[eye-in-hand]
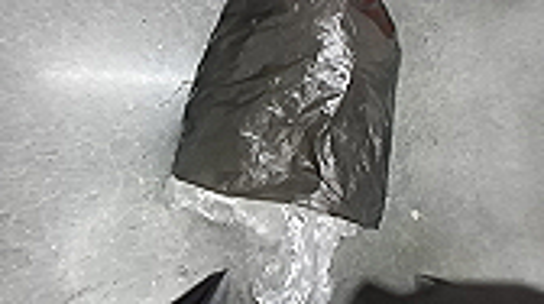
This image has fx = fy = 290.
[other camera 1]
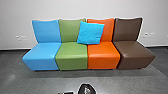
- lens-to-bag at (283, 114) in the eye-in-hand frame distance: 30.7 cm
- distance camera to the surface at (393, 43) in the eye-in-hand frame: 35.5 cm
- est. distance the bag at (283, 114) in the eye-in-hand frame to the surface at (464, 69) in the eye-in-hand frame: 70.1 cm
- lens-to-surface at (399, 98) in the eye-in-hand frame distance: 67.4 cm
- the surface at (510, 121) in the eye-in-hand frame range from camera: 82.6 cm
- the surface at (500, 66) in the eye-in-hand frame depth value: 83.0 cm
